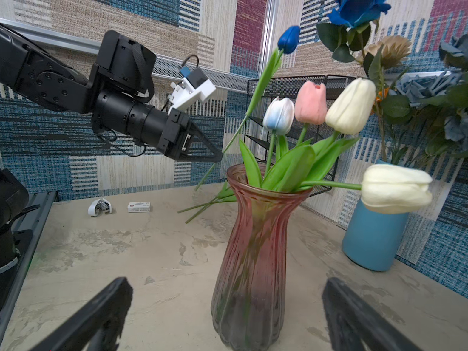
Is the white tulip at 396,191 leftward or rightward of the gripper?

Right.

Is the blue vase at 372,239 leftward or rightward of the gripper?

Right.

Is the pink tulip at 310,111 leftward or rightward of the gripper?

Right.

Is the pink vase at 247,306 leftward or rightward of the gripper?

Right.

In the wrist cam view, is the pink vase at 247,306 up or down from where the gripper points, and by how much? Roughly is fine. Spell it out.

Down by six inches.

What is the forward (approach-axis) distance from the jaw tips to the blue vase at 372,239? Roughly is fine. Spell it out.

Ten inches.

Question for the scene: gripper goes 4 inches ahead in its facing direction — is the white tulip at 396,191 still beyond it? Return a boolean.

False

